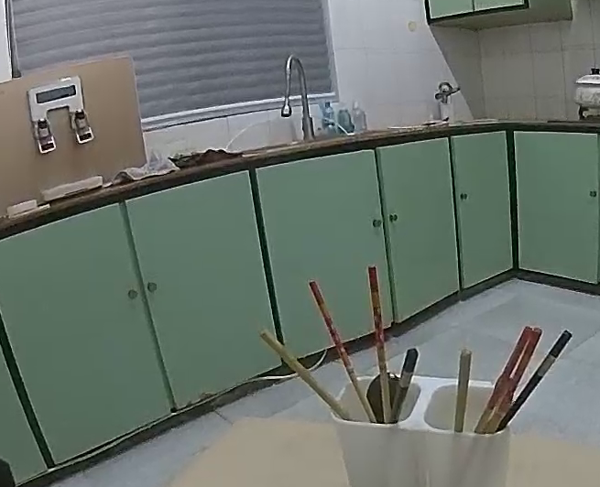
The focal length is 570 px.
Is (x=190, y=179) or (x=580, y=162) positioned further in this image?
(x=580, y=162)

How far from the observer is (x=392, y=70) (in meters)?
2.78

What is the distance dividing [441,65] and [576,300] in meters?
1.50

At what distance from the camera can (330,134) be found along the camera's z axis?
8.305 ft

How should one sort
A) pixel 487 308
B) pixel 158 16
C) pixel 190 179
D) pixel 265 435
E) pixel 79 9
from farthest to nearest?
pixel 487 308
pixel 158 16
pixel 79 9
pixel 190 179
pixel 265 435

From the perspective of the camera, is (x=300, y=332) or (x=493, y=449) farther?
(x=300, y=332)

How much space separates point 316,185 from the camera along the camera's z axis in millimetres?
1922

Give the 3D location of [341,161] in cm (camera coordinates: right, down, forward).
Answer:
(13.9, -29.0, 196.2)

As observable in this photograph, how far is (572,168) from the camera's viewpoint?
2.27 metres

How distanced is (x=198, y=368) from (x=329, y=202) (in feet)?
2.34

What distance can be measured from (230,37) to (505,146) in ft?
4.39

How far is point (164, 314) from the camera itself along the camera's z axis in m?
1.67

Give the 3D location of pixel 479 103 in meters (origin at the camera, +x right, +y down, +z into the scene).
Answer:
(1.027, -0.864, 3.160)

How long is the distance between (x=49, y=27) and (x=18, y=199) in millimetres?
738

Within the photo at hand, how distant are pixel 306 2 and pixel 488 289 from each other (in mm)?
1612

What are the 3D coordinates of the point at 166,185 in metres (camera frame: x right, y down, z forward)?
(-0.396, -0.182, 1.637)

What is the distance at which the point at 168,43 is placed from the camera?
2139mm

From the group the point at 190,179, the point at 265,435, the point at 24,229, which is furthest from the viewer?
the point at 190,179

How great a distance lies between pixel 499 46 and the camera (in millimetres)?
3006

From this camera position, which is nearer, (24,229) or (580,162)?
(24,229)

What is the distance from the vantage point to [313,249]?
1941 mm

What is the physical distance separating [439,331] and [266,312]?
73.3 centimetres

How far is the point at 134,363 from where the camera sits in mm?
1620
